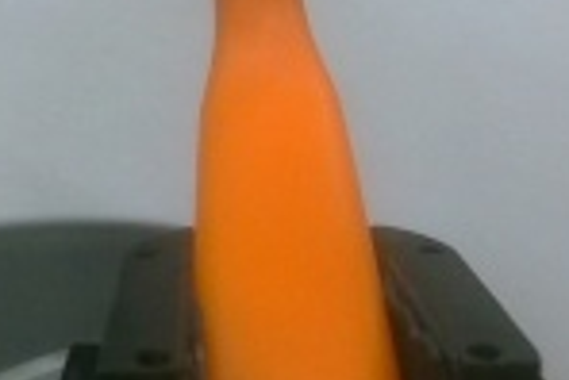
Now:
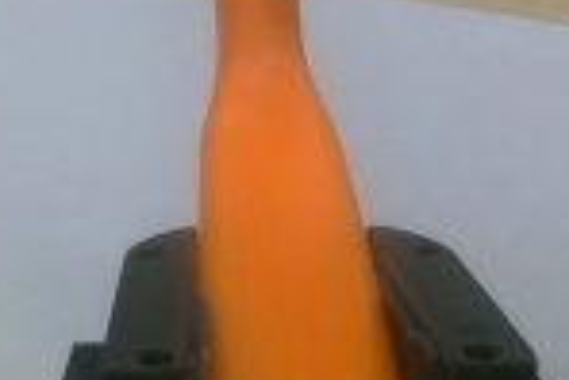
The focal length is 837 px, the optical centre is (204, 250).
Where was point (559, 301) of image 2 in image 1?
out of view
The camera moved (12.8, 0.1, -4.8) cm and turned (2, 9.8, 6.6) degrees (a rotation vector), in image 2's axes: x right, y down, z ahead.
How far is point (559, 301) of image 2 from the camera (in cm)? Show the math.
In image 1: out of view, so can't triangulate
Estimated depth ≈ 22.1 cm
